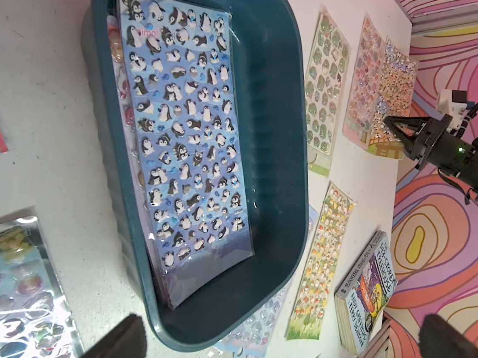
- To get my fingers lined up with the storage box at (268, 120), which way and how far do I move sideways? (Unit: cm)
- Left: 1.2 cm
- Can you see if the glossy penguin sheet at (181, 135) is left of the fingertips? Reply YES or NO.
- YES
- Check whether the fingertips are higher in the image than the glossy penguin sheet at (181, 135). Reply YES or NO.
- NO
